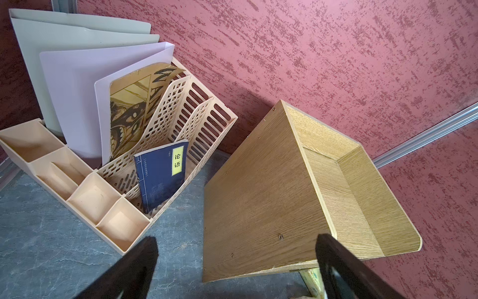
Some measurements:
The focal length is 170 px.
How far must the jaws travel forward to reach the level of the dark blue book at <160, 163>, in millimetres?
298 mm
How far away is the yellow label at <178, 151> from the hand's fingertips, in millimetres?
385 mm
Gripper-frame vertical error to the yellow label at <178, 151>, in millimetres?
down: 119 mm
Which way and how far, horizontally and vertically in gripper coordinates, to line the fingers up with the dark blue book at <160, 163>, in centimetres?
left: 19.3 cm / down: 13.5 cm
